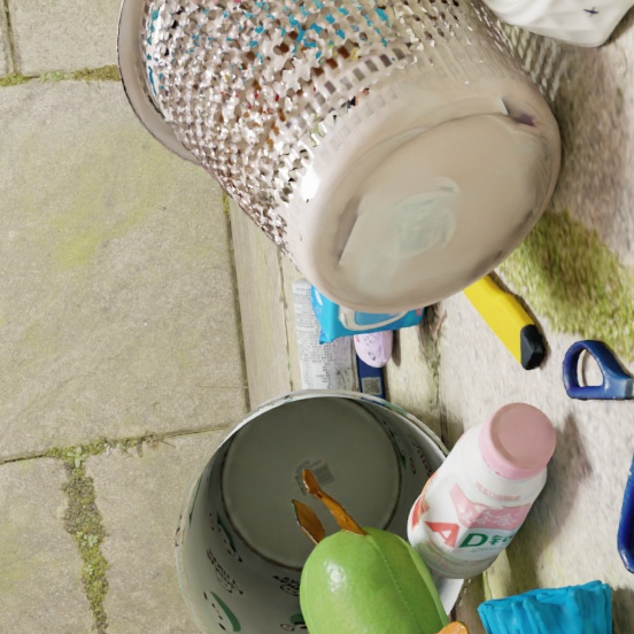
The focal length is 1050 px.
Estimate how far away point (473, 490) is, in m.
0.628
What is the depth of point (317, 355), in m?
1.041
